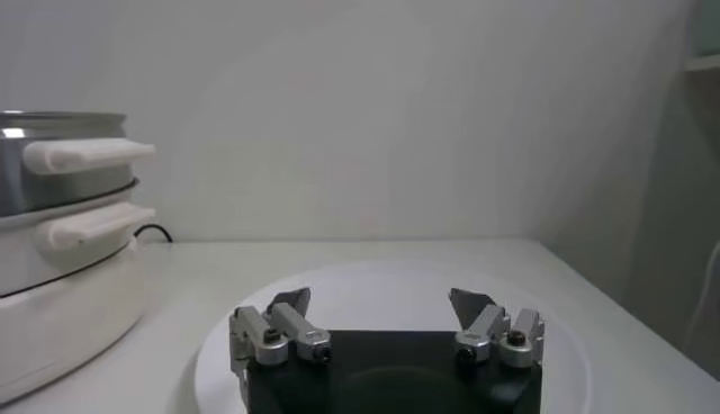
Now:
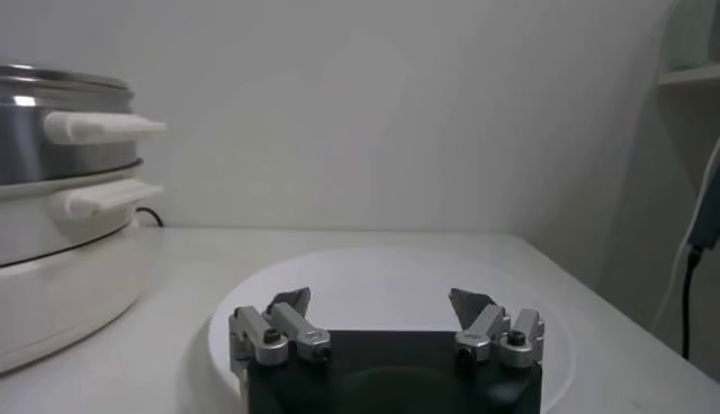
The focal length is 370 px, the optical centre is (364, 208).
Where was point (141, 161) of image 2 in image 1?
[137, 181]
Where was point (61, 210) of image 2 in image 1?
[45, 242]
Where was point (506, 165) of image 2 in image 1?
[519, 168]
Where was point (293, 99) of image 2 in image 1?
[295, 109]
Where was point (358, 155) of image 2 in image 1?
[363, 164]
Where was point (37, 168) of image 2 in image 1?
[23, 199]
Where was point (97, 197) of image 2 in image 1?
[82, 226]
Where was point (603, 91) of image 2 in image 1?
[622, 85]
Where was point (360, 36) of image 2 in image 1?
[361, 41]
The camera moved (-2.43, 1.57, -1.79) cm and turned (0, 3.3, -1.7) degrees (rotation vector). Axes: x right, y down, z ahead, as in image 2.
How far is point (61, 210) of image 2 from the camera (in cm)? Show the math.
In image 1: (45, 242)
Lens distortion: small
With the camera's turn undone = (45, 242) rotated by (0, -3.3, 1.7) degrees = (5, 234)
Disparity in x = 5 − 61 = -56 px
Pixels from centre = 5 − 364 = -359 px
Depth = (focal length × move right − pixels from centre × move ahead) / disparity = (370 × (-2.43) − (-359) × (-1.79)) / (-56) = (-899.1 − 642.61) / (-56) = -1541.71 / (-56) = 27.5 cm
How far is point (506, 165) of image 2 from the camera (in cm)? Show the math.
In image 1: (519, 168)
Lens distortion: small
With the camera's turn undone = (519, 168) rotated by (0, -3.3, 1.7) degrees = (496, 173)
Disparity in x = 496 − 506 = -10 px
Pixels from centre = 496 − 364 = 132 px
Depth = (focal length × move right − pixels from centre × move ahead) / disparity = (370 × (-2.43) − 132 × (-1.79)) / (-10) = (-899.1 − (-236.28)) / (-10) = -662.82 / (-10) = 66.3 cm
